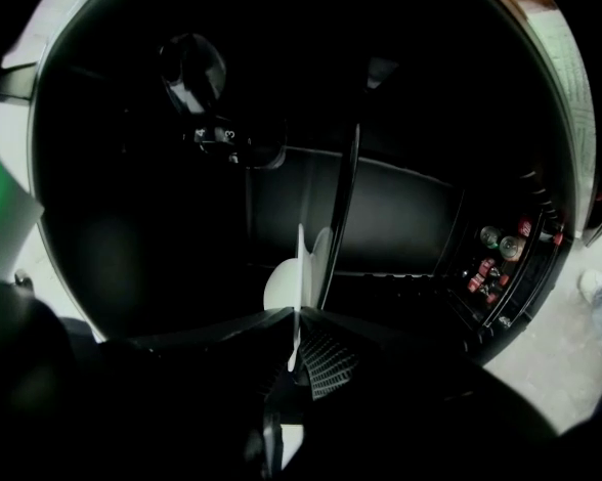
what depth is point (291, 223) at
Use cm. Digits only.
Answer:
32.9
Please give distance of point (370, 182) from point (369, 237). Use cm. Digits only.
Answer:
12.9
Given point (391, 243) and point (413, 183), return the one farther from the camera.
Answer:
point (391, 243)
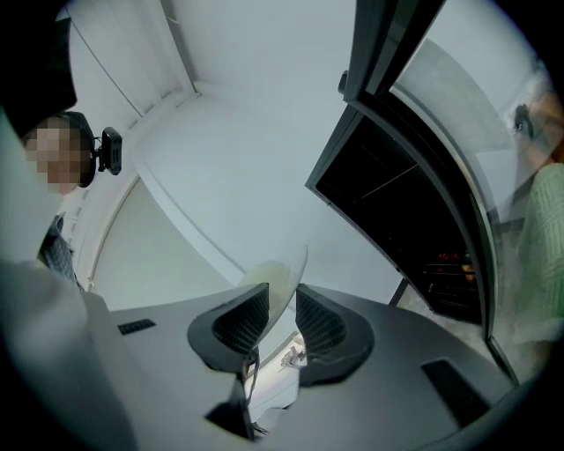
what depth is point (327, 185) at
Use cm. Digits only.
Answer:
42.8
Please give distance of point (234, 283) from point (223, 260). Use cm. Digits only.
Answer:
14.3
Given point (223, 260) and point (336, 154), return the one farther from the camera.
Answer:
point (223, 260)
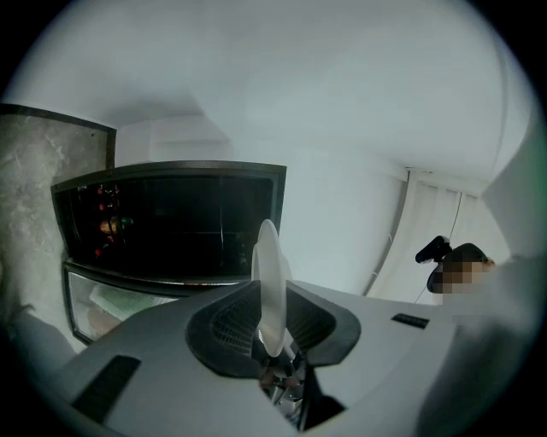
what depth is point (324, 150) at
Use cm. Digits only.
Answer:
77.2
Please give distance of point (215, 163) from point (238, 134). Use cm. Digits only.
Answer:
46.4
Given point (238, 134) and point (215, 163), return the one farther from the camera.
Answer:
point (238, 134)
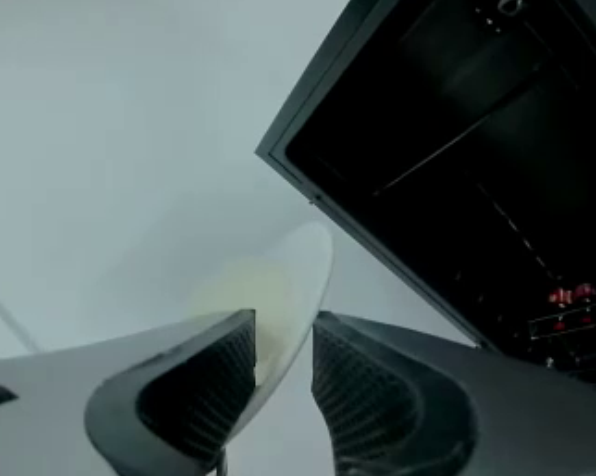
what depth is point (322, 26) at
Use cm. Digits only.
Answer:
57.1
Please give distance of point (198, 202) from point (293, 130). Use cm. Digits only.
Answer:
41.0
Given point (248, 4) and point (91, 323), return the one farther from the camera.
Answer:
point (248, 4)
